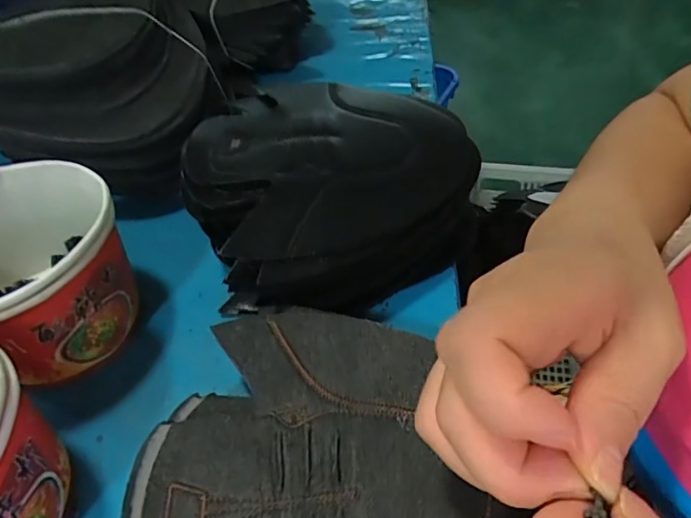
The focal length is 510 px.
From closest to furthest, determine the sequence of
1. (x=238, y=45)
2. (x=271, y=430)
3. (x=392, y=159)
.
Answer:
(x=271, y=430)
(x=392, y=159)
(x=238, y=45)

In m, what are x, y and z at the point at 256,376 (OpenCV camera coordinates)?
(-0.044, 0.057, 0.250)

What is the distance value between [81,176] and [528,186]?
1.006 metres

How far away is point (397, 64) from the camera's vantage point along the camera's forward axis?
568 mm

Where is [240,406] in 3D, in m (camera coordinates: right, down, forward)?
(-0.050, 0.070, 0.240)

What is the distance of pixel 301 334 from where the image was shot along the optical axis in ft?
0.856

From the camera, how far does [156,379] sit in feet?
1.014

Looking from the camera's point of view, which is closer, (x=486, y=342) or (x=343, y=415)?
(x=486, y=342)

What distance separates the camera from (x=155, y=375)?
12.26 inches

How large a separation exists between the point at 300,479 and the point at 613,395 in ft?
0.414

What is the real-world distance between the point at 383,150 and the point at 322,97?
0.066m

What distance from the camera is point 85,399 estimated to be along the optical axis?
0.302 meters

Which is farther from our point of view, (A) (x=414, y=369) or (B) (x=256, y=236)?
(B) (x=256, y=236)

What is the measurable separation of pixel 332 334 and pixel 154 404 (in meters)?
0.123

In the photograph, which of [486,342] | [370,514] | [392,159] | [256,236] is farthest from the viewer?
[392,159]

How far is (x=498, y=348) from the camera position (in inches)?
5.37

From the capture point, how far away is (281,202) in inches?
11.72

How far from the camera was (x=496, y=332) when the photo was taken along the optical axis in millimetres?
137

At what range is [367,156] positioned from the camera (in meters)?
0.335

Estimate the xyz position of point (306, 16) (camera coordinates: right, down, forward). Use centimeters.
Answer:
(-4.8, -30.3, 63.5)

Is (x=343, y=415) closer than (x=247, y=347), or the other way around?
(x=343, y=415)

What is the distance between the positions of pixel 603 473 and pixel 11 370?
22.9cm

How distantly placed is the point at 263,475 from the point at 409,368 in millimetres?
80
